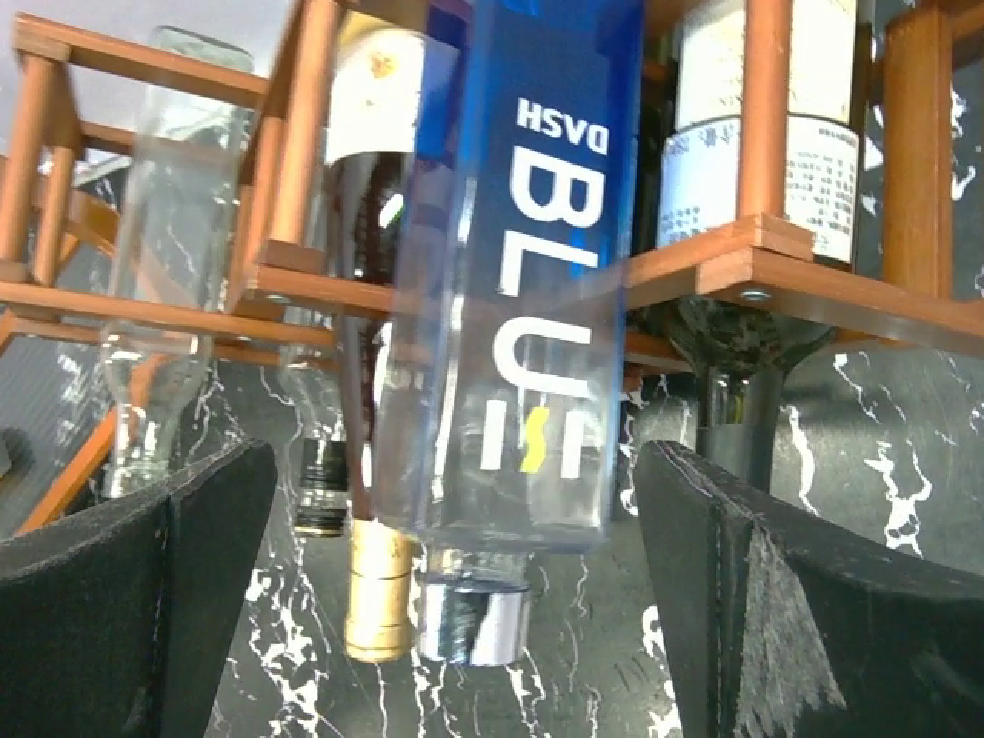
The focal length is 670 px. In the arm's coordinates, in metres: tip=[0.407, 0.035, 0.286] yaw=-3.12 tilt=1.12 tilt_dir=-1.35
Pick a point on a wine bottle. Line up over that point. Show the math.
Wine bottle: at (744, 345)
Going straight down, the gripper lands at: (505, 464)
Gap right in the picture ~ 0.062 m
Gap up in the picture ~ 0.046 m
Picture right, in the arm's axes = (cos(yaw), sin(yaw)) = (cos(-3.12), sin(-3.12)) = (-1.000, -0.022)
Picture up, in the arm's axes = (-sin(yaw), cos(yaw)) = (0.022, -1.000)
Move = gap right * picture right + gap up * picture up = 0.062 * (-1.000, -0.022) + 0.046 * (0.022, -1.000) = (-0.061, -0.047) m
New position = tip + move = (0.407, 0.035) + (-0.061, -0.047) = (0.346, -0.012) m
Distance to move = sqrt((-0.061)**2 + (-0.047)**2) = 0.077 m
Lined up before the move (within 0.02 m)? 0.077 >= 0.02, so no
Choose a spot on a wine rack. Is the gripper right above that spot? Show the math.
Wine rack: at (744, 265)
Going straight down, the gripper lands at: (505, 464)
Gap right in the picture ~ 0.064 m
Gap up in the picture ~ 0.047 m
Picture right, in the arm's axes = (cos(yaw), sin(yaw)) = (cos(-3.12), sin(-3.12)) = (-1.000, -0.022)
Picture up, in the arm's axes = (-sin(yaw), cos(yaw)) = (0.022, -1.000)
Move = gap right * picture right + gap up * picture up = 0.064 * (-1.000, -0.022) + 0.047 * (0.022, -1.000) = (-0.063, -0.048) m
New position = tip + move = (0.407, 0.035) + (-0.063, -0.048) = (0.344, -0.013) m
Distance to move = sqrt((-0.063)**2 + (-0.048)**2) = 0.079 m
Lined up (within 0.02 m)? 0.079 >= 0.02, so no
